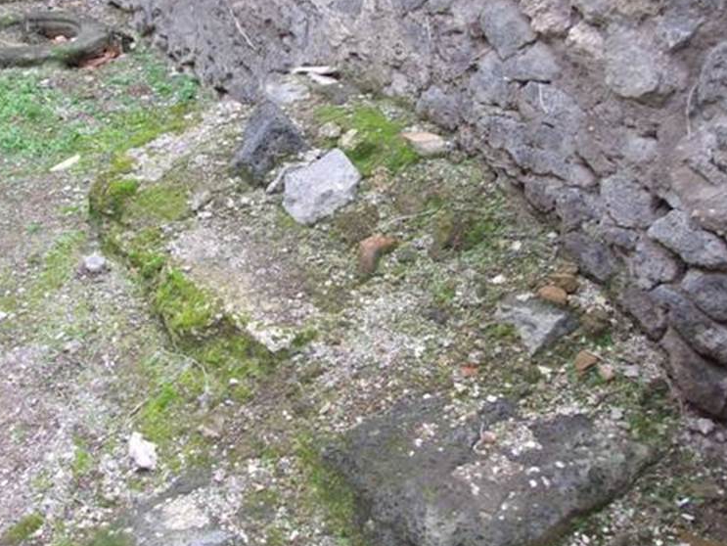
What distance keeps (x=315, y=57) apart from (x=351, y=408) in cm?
183

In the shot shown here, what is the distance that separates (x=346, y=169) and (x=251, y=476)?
1046mm

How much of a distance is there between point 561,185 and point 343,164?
709 millimetres

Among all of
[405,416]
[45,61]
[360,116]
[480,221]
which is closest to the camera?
[405,416]

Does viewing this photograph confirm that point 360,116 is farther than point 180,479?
Yes

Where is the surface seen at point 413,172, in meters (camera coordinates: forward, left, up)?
(2.79, -0.15, 0.30)

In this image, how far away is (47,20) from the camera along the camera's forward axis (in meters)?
5.50

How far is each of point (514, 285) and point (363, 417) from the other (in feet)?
1.78

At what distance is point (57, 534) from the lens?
2.16 meters

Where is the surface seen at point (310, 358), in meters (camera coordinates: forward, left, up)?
(2.33, 0.13, -0.21)

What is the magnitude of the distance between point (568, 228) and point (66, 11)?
428 cm

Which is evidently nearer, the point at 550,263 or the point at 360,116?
the point at 550,263

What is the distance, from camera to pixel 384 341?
233cm

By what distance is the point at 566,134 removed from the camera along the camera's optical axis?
7.76 ft

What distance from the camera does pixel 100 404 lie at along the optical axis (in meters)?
2.51

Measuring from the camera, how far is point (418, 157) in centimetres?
283

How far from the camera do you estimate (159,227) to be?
293 cm

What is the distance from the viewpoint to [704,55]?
1.92 metres

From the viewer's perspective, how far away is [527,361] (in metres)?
2.20

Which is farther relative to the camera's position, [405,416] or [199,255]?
[199,255]

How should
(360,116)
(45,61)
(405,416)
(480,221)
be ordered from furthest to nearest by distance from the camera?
(45,61)
(360,116)
(480,221)
(405,416)

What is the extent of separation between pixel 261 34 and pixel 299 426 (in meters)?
2.32

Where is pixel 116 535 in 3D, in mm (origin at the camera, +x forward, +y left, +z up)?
(2081, 547, -583)
